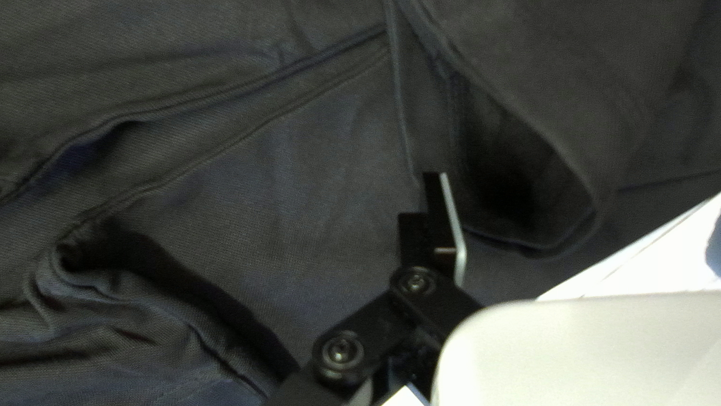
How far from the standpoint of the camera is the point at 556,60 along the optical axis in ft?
0.51

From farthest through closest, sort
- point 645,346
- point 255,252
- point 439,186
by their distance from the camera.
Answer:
point 255,252
point 439,186
point 645,346

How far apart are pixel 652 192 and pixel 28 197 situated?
0.24m

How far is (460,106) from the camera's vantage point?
175mm

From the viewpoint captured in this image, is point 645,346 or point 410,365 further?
point 410,365

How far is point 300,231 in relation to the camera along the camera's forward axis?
19.2 cm

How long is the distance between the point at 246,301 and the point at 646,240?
0.581 ft

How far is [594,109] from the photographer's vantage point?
0.508ft

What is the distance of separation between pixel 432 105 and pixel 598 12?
0.06m

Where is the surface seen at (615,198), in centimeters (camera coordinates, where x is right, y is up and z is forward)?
(10.8, 0.2, 20.7)

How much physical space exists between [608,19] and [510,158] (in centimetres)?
5.7

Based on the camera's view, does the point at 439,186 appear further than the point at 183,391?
No

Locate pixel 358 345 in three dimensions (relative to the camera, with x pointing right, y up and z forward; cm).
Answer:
(0.0, -2.8, 9.7)

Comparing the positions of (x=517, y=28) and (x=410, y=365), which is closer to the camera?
(x=410, y=365)

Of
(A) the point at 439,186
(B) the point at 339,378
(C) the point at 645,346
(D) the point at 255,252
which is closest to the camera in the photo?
(C) the point at 645,346

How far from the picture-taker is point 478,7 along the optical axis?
0.15 meters

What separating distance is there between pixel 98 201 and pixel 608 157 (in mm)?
172

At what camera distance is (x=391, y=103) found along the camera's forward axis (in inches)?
7.07

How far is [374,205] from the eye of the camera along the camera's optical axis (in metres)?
0.19

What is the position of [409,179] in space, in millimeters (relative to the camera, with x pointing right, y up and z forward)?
(19, 9, 191)

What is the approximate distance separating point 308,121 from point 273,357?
3.99 inches

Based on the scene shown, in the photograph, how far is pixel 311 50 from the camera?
168mm

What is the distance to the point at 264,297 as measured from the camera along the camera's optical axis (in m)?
0.20
